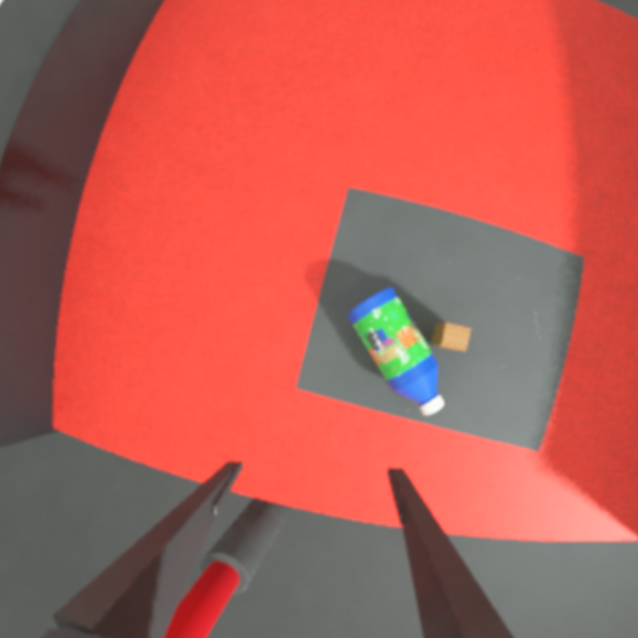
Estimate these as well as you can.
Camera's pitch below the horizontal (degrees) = 80
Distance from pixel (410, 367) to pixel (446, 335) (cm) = 6
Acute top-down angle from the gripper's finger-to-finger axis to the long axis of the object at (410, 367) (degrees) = 57
